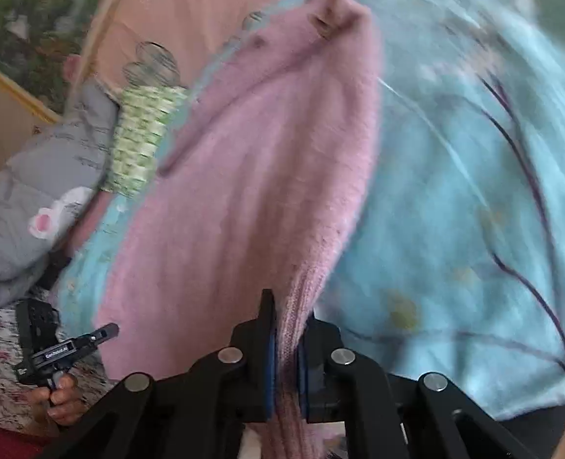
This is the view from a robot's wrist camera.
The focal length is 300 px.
- Please report how much more distance separates the camera from pixel (446, 54) than from pixel (424, 392). A rough figure will do.
- 89mm more distance.
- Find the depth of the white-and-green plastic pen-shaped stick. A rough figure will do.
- I don't see the white-and-green plastic pen-shaped stick anywhere in the frame.
- How far is pixel (95, 192) to pixel (395, 79)? A rough figure will do.
- It comes to 872mm.
